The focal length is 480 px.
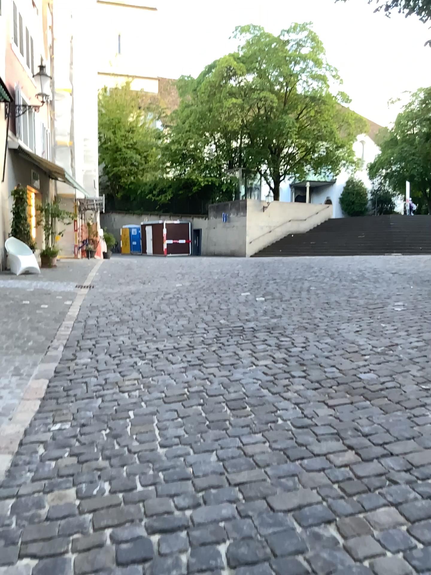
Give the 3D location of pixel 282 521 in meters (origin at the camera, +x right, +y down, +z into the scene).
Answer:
(0.30, 1.05, 2.09)

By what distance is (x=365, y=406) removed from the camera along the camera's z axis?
130 inches

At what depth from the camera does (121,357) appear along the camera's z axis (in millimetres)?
4699

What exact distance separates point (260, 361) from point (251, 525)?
2403mm

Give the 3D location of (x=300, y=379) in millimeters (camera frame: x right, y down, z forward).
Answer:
(701, 800, 3900)

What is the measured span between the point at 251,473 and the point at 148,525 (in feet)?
2.05

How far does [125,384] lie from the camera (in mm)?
3914

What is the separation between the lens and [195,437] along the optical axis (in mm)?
2912

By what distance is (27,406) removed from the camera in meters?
3.47

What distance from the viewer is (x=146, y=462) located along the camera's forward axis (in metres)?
2.63

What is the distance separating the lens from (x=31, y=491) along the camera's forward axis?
2338mm

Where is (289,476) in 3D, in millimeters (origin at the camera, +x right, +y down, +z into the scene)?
(382, 994, 2445)

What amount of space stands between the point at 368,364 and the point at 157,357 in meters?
1.96

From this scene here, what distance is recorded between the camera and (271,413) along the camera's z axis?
3.24m

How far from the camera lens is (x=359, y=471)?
247 cm

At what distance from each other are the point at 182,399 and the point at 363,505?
5.39 ft

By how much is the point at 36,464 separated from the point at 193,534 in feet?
3.50
